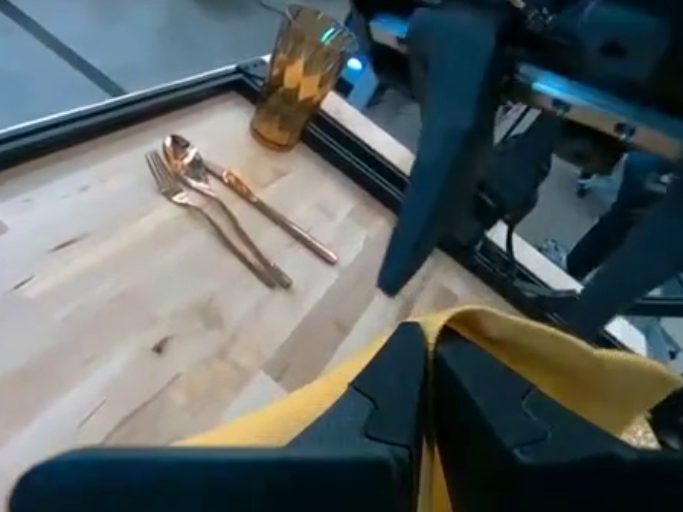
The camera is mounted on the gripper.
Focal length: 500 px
Question: Pick the nearer of point x=593, y=46 and point x=282, y=218.
Answer: Point x=593, y=46

Question: checking depth order, point x=237, y=203 or point x=115, y=351 nearer the camera?
Answer: Point x=115, y=351

Question: Depth-wise, how much farther is point x=211, y=348 than point x=38, y=395? I need it in cm.
Answer: Approx. 7.9 centimetres

Question: Between point x=115, y=351 and point x=269, y=323, how far is it? I need it in cm.
Answer: Approx. 13.1 centimetres

